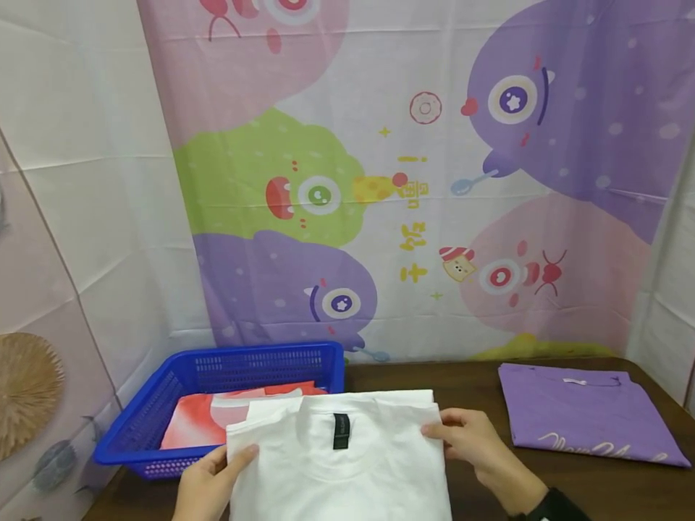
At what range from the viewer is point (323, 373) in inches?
29.61

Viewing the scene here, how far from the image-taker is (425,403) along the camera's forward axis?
0.46m

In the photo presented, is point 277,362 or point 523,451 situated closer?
point 523,451

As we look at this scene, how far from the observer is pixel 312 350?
2.554 ft

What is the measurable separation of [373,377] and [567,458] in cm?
40.8

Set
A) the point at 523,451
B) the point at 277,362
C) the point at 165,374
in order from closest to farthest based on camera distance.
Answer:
the point at 523,451 → the point at 165,374 → the point at 277,362

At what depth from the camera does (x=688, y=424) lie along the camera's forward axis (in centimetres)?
59.2

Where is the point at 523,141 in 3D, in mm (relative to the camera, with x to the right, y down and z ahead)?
(313, -235, 616)

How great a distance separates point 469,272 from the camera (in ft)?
2.44

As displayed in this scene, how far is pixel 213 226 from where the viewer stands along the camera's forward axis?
75.0 centimetres

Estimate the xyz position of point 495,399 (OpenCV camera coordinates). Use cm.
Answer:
(30.1, 31.4, 71.1)

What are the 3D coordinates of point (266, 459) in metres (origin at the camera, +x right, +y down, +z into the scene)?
(-0.098, 0.268, 0.456)

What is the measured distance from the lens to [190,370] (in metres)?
0.77

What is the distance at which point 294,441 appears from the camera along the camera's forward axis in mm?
470

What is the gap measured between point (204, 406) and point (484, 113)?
794mm

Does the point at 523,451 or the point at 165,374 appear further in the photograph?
the point at 165,374

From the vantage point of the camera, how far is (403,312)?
0.80 meters

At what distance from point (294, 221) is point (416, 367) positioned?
483 millimetres

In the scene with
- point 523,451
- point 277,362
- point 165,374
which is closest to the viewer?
point 523,451

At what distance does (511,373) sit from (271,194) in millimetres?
624

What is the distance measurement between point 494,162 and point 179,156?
0.58m

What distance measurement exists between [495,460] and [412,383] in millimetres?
449
